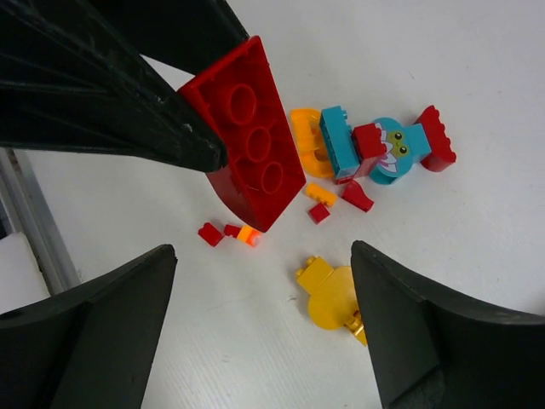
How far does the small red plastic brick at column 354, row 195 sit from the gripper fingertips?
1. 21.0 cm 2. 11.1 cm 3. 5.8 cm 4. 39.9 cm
1. 21.0 cm
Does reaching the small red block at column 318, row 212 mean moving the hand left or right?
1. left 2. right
2. right
